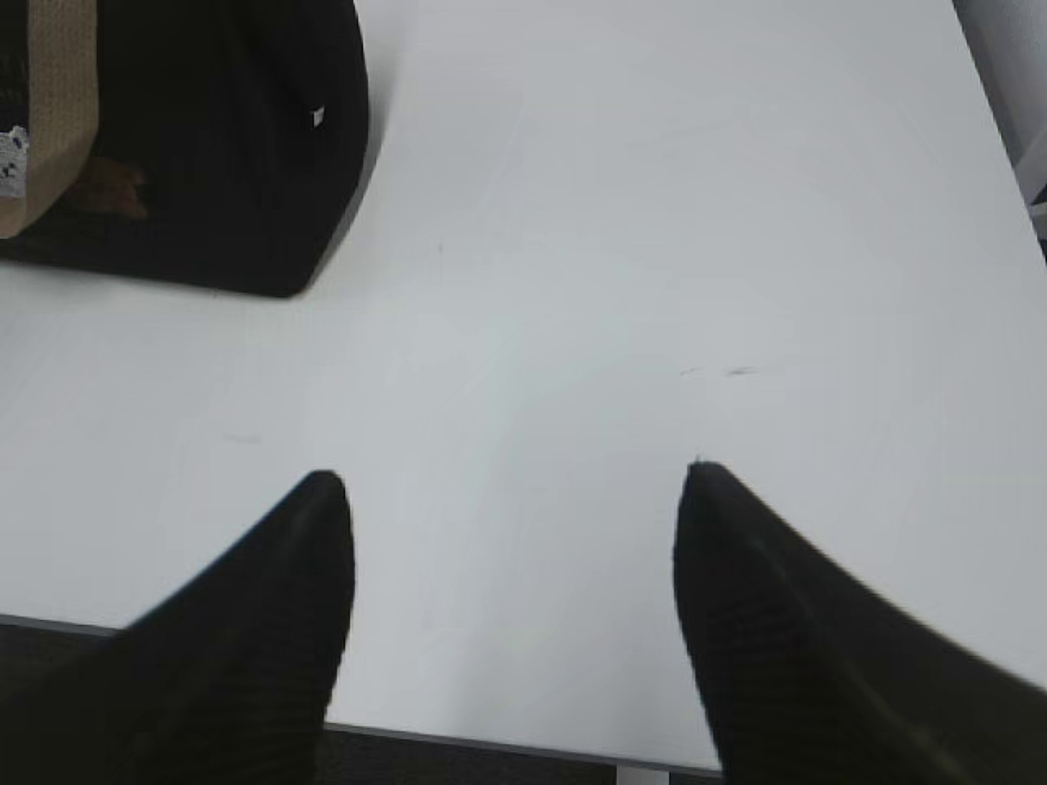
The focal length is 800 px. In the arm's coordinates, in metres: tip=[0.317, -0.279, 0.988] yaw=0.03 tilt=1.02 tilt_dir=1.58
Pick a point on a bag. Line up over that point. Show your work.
Bag: at (198, 138)
Going straight down, the gripper lands at: (497, 757)
Offset right in the image ≈ -0.131 m
Offset up in the image ≈ 0.237 m
Image right, in the arm's axes = (cos(yaw), sin(yaw)) = (cos(0.03), sin(0.03)) = (1.000, 0.030)
Image up, in the arm's axes = (-sin(yaw), cos(yaw)) = (-0.030, 1.000)
Move = offset right × image right + offset up × image up = -0.131 × (1.000, 0.030) + 0.237 × (-0.030, 1.000) = (-0.138, 0.233) m
New position = tip + move = (0.317, -0.279) + (-0.138, 0.233) = (0.179, -0.046) m
Distance to move = √((-0.138)² + 0.233²) = 0.271 m
Already lined up (within 0.02 m)? 0.271 ≥ 0.02, so no
